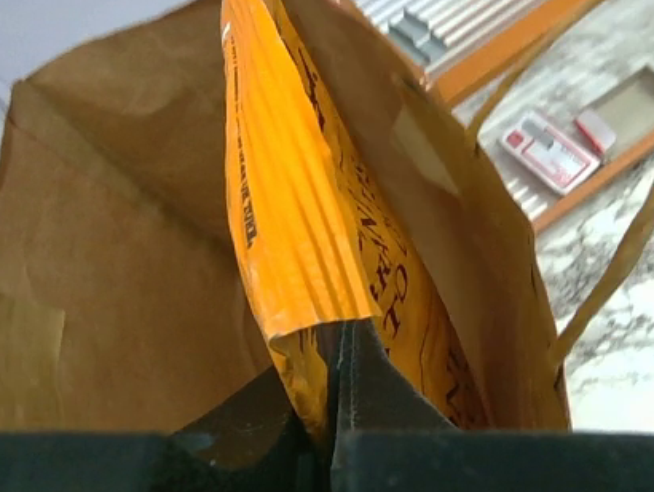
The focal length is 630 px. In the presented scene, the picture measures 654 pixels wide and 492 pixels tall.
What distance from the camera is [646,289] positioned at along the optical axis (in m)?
0.41

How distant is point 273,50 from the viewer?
0.364 feet

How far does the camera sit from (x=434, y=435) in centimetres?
3.3

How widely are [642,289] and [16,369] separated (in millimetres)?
369

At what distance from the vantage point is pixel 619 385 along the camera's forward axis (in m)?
0.39

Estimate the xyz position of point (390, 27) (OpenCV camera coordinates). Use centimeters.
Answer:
(3.7, -12.6, 35.8)

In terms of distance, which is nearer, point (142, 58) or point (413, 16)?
point (142, 58)

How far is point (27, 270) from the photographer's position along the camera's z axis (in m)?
0.26

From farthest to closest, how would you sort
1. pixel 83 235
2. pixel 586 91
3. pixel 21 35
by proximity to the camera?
pixel 21 35, pixel 586 91, pixel 83 235

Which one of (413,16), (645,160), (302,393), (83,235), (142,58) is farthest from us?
(645,160)

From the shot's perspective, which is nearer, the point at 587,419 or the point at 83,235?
the point at 83,235

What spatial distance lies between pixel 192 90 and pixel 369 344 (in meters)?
0.20

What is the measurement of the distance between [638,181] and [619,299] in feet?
0.31

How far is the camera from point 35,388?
26.0cm

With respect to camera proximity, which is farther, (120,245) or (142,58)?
(120,245)

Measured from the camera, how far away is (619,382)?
38.7 cm

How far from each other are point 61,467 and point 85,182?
279 mm

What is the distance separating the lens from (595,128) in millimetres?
443

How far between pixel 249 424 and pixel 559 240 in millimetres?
399

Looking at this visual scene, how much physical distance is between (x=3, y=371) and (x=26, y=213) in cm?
6.3

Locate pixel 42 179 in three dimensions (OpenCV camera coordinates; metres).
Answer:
(-0.120, -0.028, 0.271)

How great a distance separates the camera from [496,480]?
1.24 inches

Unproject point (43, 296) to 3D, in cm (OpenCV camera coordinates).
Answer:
(-11.8, 2.1, 26.9)
